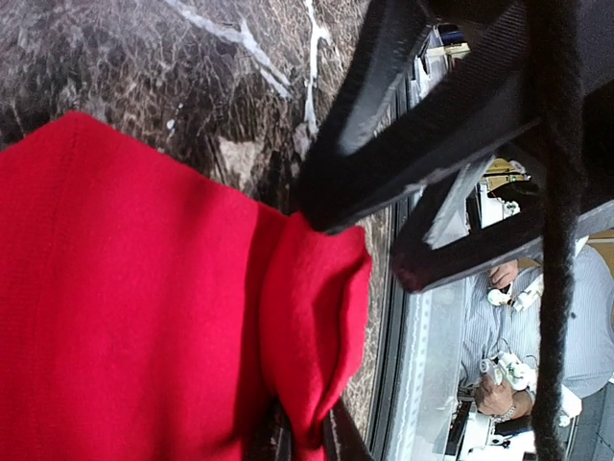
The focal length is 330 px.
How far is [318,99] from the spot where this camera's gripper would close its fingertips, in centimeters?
11.3

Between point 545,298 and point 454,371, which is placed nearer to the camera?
point 545,298

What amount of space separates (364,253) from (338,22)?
0.132 metres

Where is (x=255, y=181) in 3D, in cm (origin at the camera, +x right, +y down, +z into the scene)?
(-1.3, -1.5, 9.5)

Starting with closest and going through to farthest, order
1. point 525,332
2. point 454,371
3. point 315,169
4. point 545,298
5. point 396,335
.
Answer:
1. point 545,298
2. point 315,169
3. point 396,335
4. point 454,371
5. point 525,332

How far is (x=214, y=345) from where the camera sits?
7.1 centimetres

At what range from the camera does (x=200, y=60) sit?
76 millimetres

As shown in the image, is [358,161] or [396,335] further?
[396,335]

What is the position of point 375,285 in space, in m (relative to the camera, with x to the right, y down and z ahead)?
(0.041, 0.029, 0.172)

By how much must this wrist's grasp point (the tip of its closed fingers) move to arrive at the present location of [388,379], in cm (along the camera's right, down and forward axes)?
(5.5, 4.3, 10.2)

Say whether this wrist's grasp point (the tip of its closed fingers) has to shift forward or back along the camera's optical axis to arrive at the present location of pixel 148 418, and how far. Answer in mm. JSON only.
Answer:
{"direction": "back", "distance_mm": 35}

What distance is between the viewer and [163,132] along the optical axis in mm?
68

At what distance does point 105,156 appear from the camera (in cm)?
5.0

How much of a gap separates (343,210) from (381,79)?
3.0cm

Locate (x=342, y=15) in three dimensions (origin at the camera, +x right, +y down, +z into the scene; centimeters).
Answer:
(2.5, -12.2, 15.8)

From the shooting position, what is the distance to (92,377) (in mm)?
47

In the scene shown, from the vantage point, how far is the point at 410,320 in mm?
228

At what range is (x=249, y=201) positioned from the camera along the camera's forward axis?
0.083 m

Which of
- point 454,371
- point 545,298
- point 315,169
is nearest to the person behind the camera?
point 545,298

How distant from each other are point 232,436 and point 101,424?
1.46 inches

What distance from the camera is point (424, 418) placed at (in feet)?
0.949

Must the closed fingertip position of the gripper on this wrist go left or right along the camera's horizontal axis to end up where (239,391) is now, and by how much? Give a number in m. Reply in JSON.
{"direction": "left", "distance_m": 0.017}

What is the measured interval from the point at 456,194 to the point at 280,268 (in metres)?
0.055

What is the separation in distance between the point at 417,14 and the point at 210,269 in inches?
2.99

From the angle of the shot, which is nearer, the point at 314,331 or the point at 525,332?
the point at 314,331

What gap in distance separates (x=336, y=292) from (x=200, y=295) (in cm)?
3.5

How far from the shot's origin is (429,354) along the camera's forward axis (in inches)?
11.11
